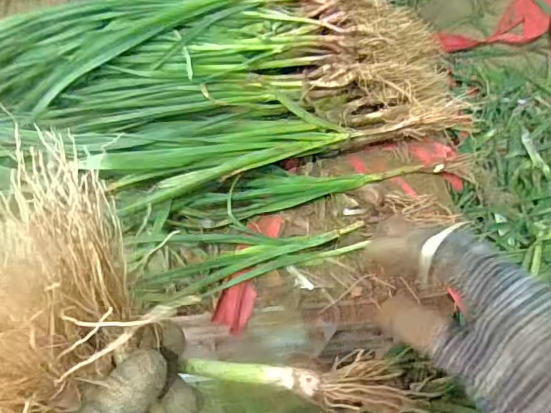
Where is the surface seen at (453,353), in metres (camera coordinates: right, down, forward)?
(0.090, 0.074, 0.249)

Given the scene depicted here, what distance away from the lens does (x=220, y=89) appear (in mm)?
514

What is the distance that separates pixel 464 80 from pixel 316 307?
2.329 ft

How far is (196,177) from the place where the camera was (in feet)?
1.53

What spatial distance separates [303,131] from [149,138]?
0.518 ft

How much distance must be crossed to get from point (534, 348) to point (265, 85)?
37.2 centimetres

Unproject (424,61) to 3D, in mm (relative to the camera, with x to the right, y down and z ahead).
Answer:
(172, -169, 574)

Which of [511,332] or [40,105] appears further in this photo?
[40,105]

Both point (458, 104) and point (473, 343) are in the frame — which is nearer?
point (473, 343)

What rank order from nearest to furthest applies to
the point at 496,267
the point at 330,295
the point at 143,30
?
the point at 496,267 < the point at 330,295 < the point at 143,30

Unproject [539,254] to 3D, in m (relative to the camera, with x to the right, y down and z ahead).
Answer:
(0.366, 0.067, 0.695)

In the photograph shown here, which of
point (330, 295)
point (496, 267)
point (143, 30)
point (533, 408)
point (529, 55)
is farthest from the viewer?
point (529, 55)

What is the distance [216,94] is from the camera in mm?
511

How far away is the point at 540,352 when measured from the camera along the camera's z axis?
9.07 inches

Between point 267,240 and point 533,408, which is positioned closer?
point 533,408

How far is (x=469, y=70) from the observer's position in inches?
40.23

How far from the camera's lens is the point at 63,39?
1.665ft

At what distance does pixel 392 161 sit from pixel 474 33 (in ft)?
2.31

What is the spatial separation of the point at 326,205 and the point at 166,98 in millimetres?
203

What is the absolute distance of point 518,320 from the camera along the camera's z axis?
9.40 inches

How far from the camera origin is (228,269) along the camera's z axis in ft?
1.53

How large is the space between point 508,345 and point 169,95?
15.68 inches

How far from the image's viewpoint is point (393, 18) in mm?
576
